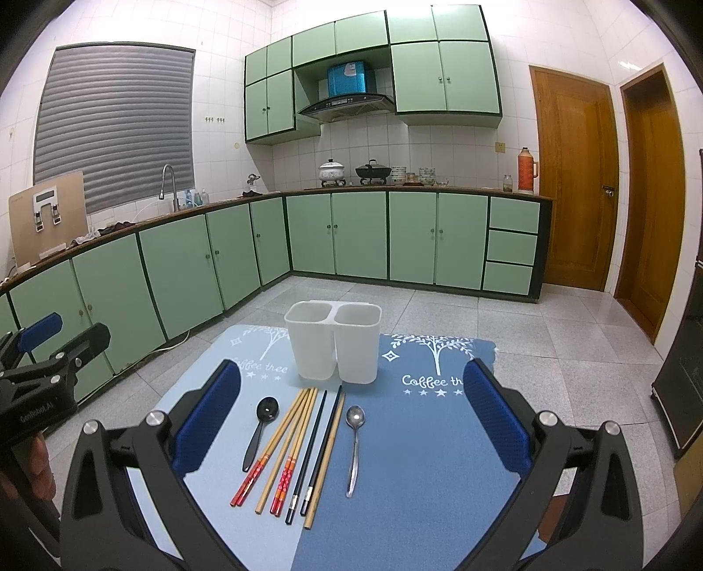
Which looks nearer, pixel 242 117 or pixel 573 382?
pixel 573 382

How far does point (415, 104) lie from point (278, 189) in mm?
1829

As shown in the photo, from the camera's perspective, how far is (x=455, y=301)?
1.834 metres

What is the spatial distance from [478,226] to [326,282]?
1318 mm

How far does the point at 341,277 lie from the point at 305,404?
1.947 metres

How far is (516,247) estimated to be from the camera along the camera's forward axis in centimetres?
161.7

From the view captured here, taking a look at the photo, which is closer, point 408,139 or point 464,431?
point 464,431

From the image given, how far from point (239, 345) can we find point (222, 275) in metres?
1.333

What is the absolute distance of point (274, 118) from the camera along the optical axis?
2.083 metres

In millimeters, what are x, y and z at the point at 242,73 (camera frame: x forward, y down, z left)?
(1977, -2243, 1154)

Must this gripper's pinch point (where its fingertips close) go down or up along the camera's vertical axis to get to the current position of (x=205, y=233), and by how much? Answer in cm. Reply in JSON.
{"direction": "up", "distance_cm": 38.5}

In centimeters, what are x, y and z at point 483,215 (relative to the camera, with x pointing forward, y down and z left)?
(164.8, -49.1, -89.6)

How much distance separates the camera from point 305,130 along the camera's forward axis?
2206 millimetres

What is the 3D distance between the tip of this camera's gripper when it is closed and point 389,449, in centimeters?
26.6

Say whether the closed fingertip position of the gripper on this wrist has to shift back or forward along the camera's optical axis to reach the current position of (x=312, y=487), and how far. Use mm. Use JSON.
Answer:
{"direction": "forward", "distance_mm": 131}

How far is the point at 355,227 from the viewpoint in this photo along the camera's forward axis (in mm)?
2092

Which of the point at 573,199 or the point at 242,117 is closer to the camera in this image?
the point at 573,199

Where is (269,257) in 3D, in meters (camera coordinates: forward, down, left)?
(2.189, -0.255, 0.705)

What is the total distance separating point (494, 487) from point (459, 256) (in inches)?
69.62

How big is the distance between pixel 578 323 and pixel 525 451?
6.678 feet

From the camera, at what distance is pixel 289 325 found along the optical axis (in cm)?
41.9

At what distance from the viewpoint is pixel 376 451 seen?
315 millimetres

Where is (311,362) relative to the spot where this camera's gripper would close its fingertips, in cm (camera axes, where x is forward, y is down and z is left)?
(31.4, 9.1, 7.2)

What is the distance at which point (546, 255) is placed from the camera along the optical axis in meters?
1.529

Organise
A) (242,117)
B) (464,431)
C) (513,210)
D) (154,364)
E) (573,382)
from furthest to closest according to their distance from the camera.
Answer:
(242,117), (513,210), (154,364), (573,382), (464,431)

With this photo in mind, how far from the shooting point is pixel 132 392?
3.263 ft

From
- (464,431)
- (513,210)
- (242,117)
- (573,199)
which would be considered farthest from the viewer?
(242,117)
